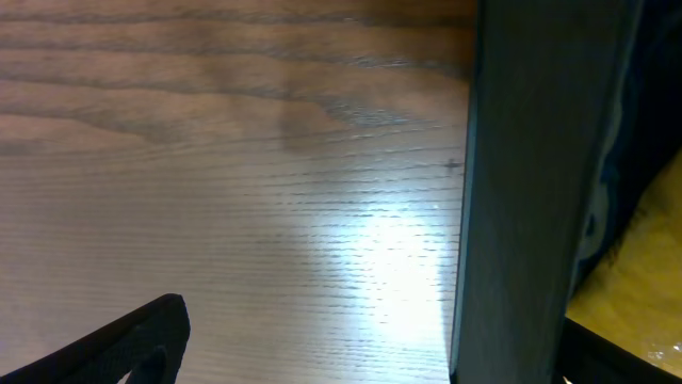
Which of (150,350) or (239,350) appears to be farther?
(239,350)

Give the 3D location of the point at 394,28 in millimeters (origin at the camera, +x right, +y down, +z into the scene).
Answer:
(18, -56, 118)

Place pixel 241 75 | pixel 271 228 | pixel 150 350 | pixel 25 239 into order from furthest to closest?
pixel 25 239 → pixel 271 228 → pixel 241 75 → pixel 150 350

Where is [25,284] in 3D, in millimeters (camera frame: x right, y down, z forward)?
(-186, 54, 200)

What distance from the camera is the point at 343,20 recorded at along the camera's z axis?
11.9 cm

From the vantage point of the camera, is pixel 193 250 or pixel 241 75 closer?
pixel 241 75

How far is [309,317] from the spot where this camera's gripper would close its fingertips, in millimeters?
88

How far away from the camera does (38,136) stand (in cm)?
15.7

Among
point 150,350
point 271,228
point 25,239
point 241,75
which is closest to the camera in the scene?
point 150,350

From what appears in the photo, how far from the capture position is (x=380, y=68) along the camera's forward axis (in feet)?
0.406

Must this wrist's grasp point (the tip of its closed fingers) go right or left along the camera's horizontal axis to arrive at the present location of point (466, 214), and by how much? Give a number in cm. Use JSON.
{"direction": "right", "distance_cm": 5.1}

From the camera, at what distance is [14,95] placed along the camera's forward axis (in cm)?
15.1

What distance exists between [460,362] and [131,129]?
7.29 inches

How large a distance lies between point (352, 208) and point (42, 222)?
0.538 feet

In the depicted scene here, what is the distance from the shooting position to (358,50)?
12.3 centimetres

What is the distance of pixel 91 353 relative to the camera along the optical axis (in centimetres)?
6.6

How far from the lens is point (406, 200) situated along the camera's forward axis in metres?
0.142

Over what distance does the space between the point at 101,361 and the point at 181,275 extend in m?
0.116

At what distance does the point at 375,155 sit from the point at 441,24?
0.051 metres

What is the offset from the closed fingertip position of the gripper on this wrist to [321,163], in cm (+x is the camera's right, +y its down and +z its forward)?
(-0.8, -4.5, 4.6)

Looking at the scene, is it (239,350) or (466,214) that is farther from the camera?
(239,350)

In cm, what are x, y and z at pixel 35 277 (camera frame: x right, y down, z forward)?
(-17.6, 4.9, 19.6)

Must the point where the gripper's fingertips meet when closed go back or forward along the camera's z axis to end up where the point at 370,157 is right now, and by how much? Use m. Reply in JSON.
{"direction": "forward", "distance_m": 0.042}

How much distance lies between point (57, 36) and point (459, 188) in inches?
6.76

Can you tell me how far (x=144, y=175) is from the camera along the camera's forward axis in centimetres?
15.7

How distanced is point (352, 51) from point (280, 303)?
0.405 feet

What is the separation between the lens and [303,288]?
0.554 ft
